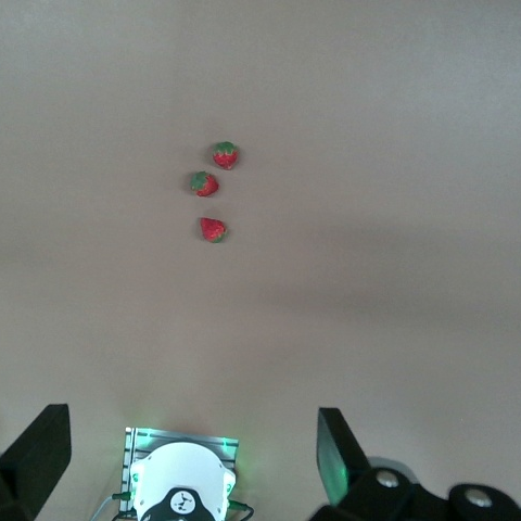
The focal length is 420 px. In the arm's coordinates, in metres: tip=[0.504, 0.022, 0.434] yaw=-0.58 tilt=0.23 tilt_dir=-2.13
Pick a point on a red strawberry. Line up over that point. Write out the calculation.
Red strawberry: pixel (204, 183)
Spot straight below the gripper: (211, 196)
Gap right in the picture ≈ -0.009 m
Gap up in the picture ≈ 0.021 m
Picture right, in the arm's axes = (cos(yaw), sin(yaw)) = (cos(-0.58), sin(-0.58)) = (0.836, -0.548)
Picture up, in the arm's axes = (-sin(yaw), cos(yaw)) = (0.548, 0.836)
Move = gap right · picture right + gap up · picture up = -0.009 · (0.836, -0.548) + 0.021 · (0.548, 0.836) = (0.004, 0.022) m
Target = tip + move = (0.504, 0.022) + (0.004, 0.022) = (0.508, 0.044) m
Length of the move = √(0.004² + 0.022²) = 0.022 m
Lined up before the move (within 0.02 m)? 0.022 ≥ 0.02, so no
